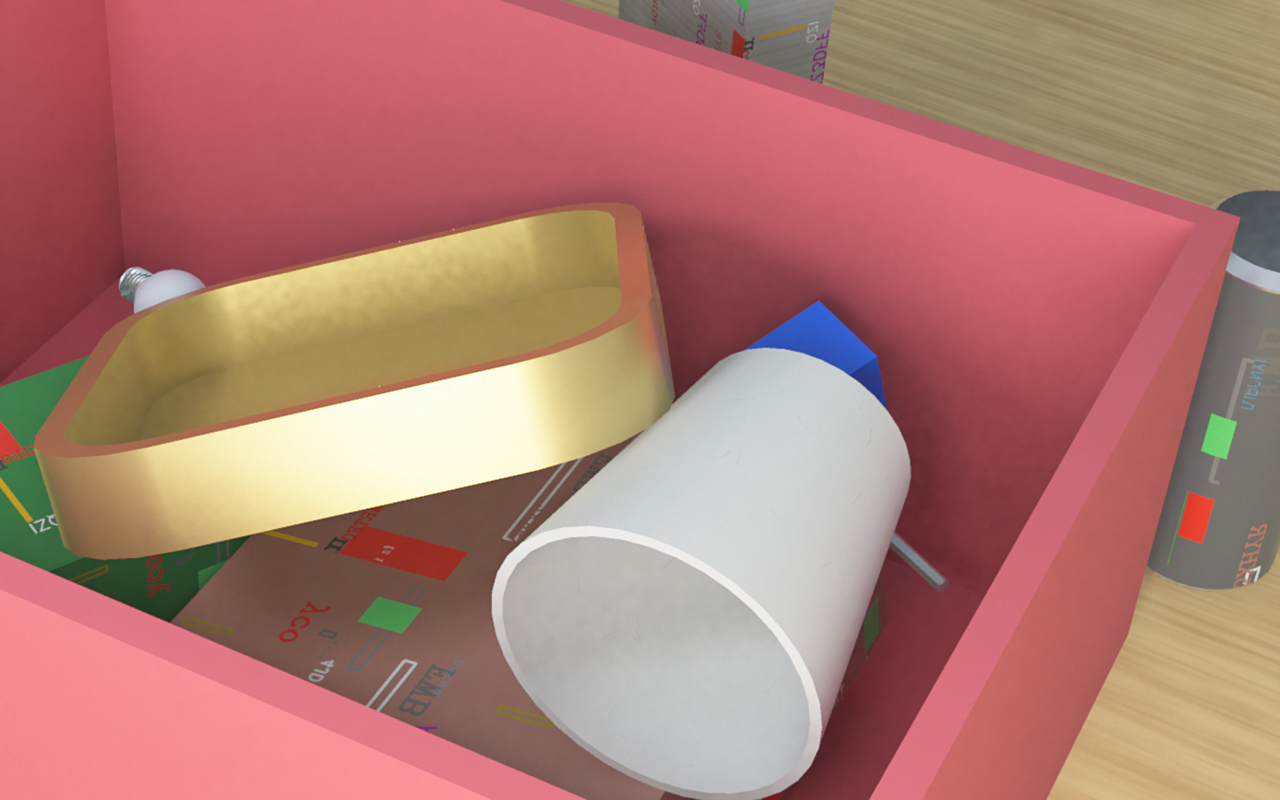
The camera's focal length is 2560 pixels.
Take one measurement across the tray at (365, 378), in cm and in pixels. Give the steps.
Physical size ≈ 16.4 cm
Endpoints: (36, 454), (661, 311)
Size in the image = √((661 − 36)² + (454 − 311)²) = 641 px
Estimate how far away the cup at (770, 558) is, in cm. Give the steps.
Physical size ≈ 11.6 cm
Endpoints: (573, 740), (902, 438)
Size in the image = √((902 − 573)² + (740 − 438)²) = 447 px
Distance from the camera = focal length × physical size / size in the image = 2560 × 11.6 / 447 = 66.4 cm
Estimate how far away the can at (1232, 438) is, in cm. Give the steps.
Physical size ≈ 13.8 cm
Endpoints: (1206, 590), (1276, 191)
Size in the image = √((1276 − 1206)² + (590 − 191)²) = 405 px
Distance from the camera = focal length × physical size / size in the image = 2560 × 13.8 / 405 = 87.2 cm
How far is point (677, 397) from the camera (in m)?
0.865
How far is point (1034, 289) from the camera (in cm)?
77.3
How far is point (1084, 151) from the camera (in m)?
1.067
